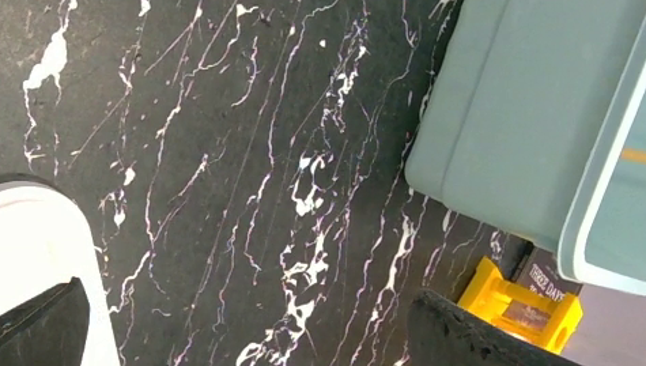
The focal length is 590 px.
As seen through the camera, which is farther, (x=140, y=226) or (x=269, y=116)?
(x=269, y=116)

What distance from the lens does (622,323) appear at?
0.765 m

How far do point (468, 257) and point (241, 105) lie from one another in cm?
32.8

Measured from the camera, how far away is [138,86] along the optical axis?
0.282 m

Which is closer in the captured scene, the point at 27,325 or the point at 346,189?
the point at 27,325

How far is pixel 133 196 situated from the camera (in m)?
0.295

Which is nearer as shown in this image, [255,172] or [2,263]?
[2,263]

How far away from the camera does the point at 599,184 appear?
34.3cm

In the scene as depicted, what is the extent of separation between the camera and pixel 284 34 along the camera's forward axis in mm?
342

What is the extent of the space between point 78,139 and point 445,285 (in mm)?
390

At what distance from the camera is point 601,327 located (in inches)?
30.55

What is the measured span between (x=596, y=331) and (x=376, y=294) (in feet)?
1.433

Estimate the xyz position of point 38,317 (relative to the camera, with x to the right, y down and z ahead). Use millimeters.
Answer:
(-57, 27, 110)

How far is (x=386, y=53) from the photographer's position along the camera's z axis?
1.349 feet

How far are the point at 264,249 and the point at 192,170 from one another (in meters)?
0.082

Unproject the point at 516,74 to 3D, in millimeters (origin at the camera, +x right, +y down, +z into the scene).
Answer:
(123, -69, 402)

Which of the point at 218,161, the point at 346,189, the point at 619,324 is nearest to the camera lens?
the point at 218,161

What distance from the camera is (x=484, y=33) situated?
1.409ft

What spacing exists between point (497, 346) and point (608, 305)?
30.01 inches

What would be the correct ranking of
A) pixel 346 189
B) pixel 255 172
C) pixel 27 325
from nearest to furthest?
pixel 27 325 < pixel 255 172 < pixel 346 189

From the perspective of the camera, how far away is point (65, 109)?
10.18 inches

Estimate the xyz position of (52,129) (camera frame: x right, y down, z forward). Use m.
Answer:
(-0.123, -0.024, 0.256)

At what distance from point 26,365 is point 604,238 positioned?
0.505 meters
